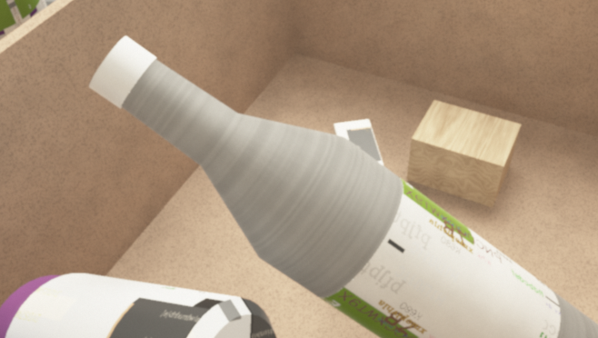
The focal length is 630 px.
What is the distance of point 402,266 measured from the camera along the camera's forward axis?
30.0 cm

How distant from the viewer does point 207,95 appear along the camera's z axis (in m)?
0.31

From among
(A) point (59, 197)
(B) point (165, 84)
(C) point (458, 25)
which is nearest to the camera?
(B) point (165, 84)

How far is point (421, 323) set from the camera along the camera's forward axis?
309mm

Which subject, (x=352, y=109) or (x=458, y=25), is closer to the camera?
(x=458, y=25)

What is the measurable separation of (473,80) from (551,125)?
86 mm

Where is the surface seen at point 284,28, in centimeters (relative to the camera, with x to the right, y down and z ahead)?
(-1.5, -14.7, 66.3)

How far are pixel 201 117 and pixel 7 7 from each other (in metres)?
0.21

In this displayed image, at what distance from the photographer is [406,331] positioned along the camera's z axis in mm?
313

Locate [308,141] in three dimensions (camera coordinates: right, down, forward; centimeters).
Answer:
(0.5, -1.3, 30.6)

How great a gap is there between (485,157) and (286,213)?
26.9 cm

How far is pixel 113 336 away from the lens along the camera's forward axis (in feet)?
0.85

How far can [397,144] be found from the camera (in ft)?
1.96

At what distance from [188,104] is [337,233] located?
92 millimetres

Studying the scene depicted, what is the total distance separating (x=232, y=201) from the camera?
0.31 m

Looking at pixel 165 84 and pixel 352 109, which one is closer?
pixel 165 84

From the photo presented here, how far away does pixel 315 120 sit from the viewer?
62.7cm
